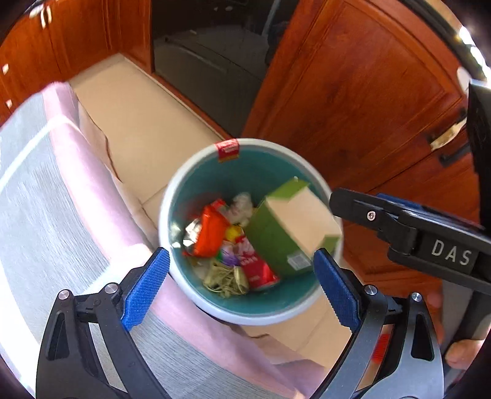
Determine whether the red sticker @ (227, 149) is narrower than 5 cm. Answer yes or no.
yes
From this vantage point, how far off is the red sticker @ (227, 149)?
9.5 in
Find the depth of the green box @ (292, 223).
7.3 in
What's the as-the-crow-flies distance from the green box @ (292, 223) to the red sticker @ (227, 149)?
5.0 in
